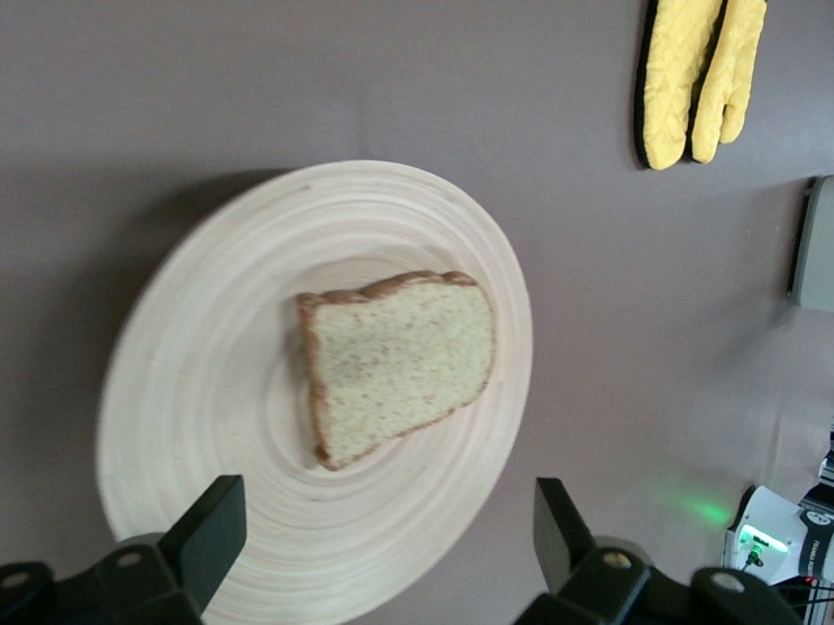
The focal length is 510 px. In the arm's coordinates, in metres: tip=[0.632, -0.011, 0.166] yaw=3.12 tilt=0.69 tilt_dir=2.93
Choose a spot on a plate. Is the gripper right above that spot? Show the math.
Plate: at (196, 430)
Where the gripper would land: (227, 386)
Gap right in the image ≈ -0.021 m
Gap up in the image ≈ -0.018 m
Image right, in the arm's axes = (cos(yaw), sin(yaw)) = (cos(3.12), sin(3.12)) = (-1.000, 0.022)
Image up, in the arm's axes = (-sin(yaw), cos(yaw)) = (-0.022, -1.000)
Move = gap right * image right + gap up * image up = -0.021 * (-1.000, 0.022) + (-0.018) * (-0.022, -1.000) = (0.021, 0.018) m
New position = tip + move = (0.632, -0.011) + (0.021, 0.018) = (0.653, 0.007) m
Distance to move = sqrt(0.021^2 + 0.018^2) = 0.028 m
Lined up (within 0.02 m)? 0.028 >= 0.02, so no
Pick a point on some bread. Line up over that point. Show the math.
Bread: at (398, 363)
Where the gripper would land: (227, 386)
Gap right in the image ≈ 0.108 m
Gap up in the image ≈ -0.006 m (as if seen from straight overhead; perspective puts the point's pixel above the landing spot)
Image right, in the arm's axes = (cos(yaw), sin(yaw)) = (cos(3.12), sin(3.12)) = (-1.000, 0.022)
Image up, in the arm's axes = (-sin(yaw), cos(yaw)) = (-0.022, -1.000)
Move = gap right * image right + gap up * image up = 0.108 * (-1.000, 0.022) + (-0.006) * (-0.022, -1.000) = (-0.108, 0.008) m
New position = tip + move = (0.632, -0.011) + (-0.108, 0.008) = (0.524, -0.003) m
Distance to move = sqrt((-0.108)^2 + 0.008^2) = 0.108 m
Lined up already (within 0.02 m)? 0.108 >= 0.02, so no
